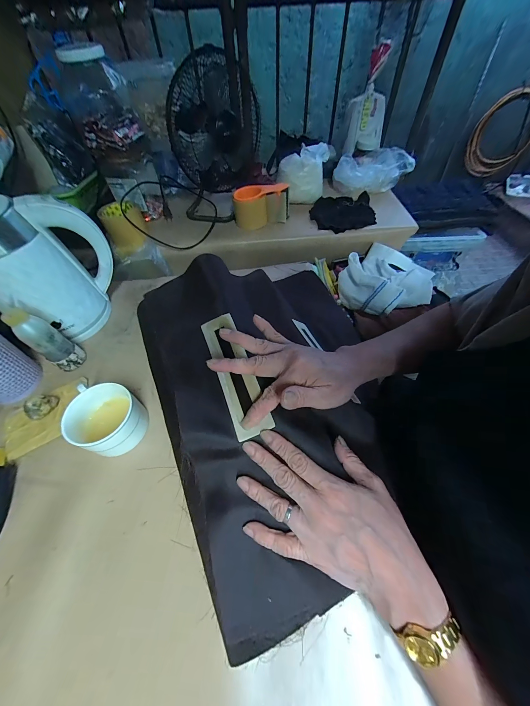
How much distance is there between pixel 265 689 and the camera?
0.759ft

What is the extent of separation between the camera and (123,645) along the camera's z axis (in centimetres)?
25.1

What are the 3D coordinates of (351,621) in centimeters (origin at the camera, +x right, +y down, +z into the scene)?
(8.7, 27.2, 25.6)

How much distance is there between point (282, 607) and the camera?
213 millimetres

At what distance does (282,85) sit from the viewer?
181.2 centimetres

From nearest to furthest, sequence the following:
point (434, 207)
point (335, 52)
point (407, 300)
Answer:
point (407, 300) → point (434, 207) → point (335, 52)

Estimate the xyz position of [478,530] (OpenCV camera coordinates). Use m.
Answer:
(0.156, 0.129, 0.185)

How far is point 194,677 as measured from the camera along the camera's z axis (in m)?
0.236

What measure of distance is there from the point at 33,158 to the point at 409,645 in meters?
1.079

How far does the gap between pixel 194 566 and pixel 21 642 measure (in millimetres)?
172

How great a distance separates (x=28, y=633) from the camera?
25.4cm

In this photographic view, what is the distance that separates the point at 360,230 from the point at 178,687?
0.877 m

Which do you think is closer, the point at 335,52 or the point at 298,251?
the point at 298,251

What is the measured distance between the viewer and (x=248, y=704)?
22.7cm

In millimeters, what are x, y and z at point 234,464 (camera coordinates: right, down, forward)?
(-32, 118, 267)

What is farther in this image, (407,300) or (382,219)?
(382,219)

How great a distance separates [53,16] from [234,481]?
121.1 cm

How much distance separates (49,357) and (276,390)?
39.6 cm

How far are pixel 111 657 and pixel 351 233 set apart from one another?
2.865 ft

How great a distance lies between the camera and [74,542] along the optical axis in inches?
11.80

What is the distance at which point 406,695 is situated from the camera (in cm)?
22.4

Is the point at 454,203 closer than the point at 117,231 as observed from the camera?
No

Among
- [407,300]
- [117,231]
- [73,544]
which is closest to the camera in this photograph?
[73,544]
